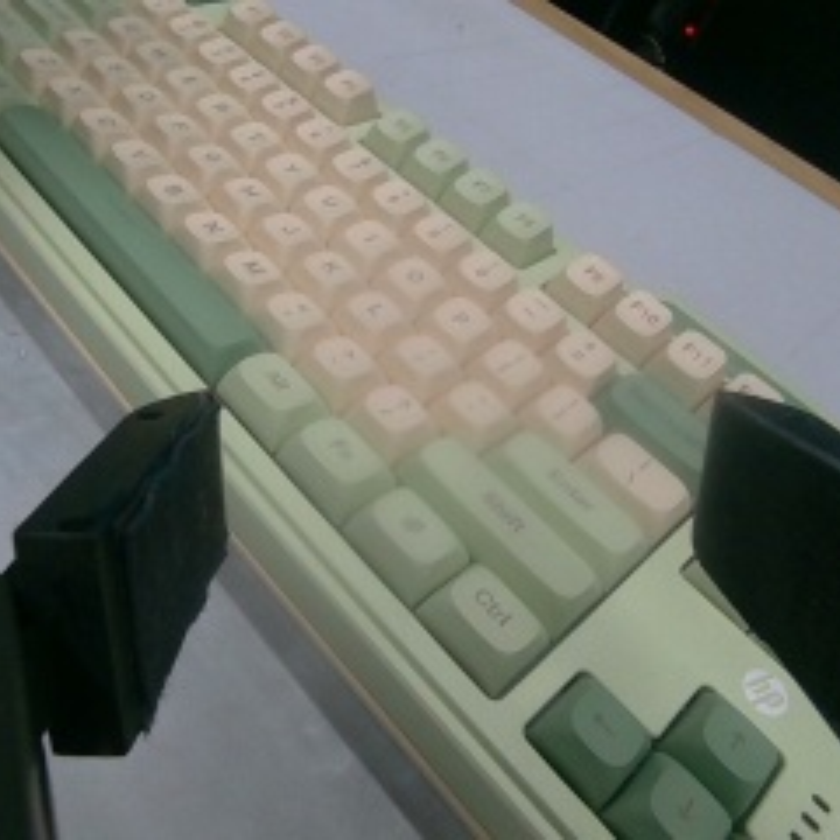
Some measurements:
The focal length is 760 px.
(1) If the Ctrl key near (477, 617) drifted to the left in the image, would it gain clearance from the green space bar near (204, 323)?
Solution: no
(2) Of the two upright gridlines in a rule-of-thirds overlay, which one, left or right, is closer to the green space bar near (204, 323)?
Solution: left
